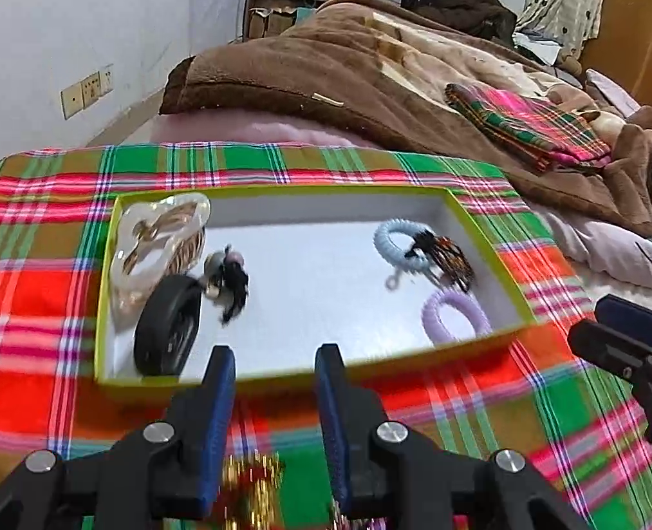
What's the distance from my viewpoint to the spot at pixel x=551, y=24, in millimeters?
The depth is 1917 mm.
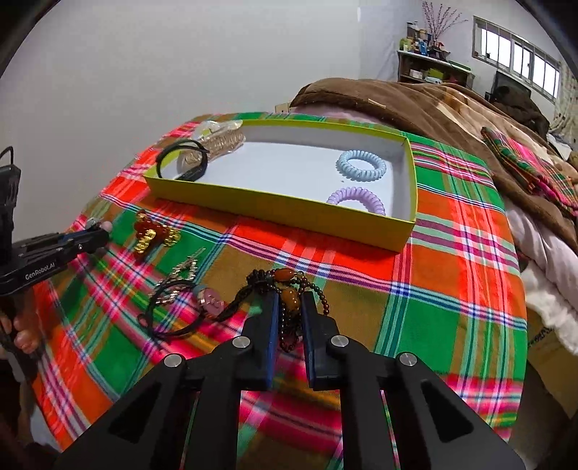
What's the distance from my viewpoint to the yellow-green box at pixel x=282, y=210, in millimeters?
The depth is 168 mm.
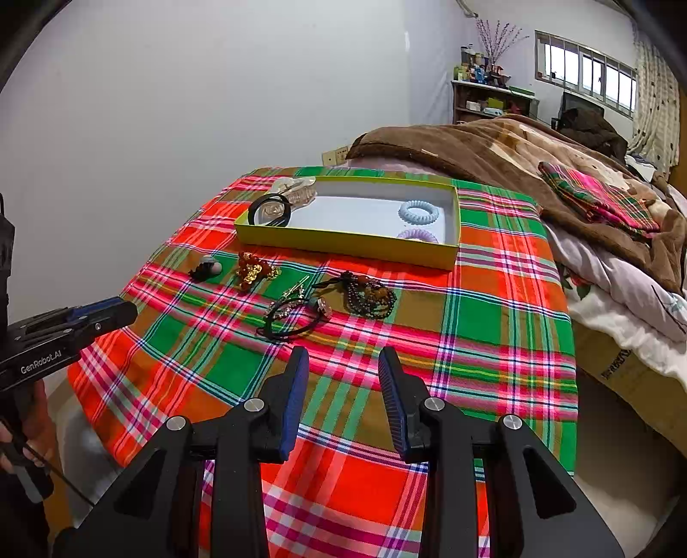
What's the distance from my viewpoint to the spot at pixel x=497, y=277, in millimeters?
The depth is 247 mm.
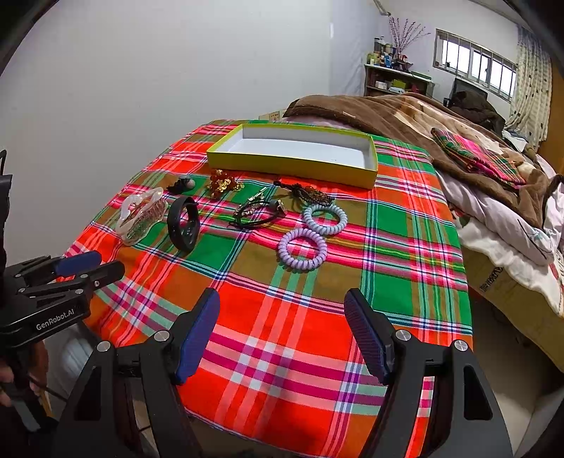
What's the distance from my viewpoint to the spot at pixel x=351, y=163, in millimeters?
The depth is 348 mm.
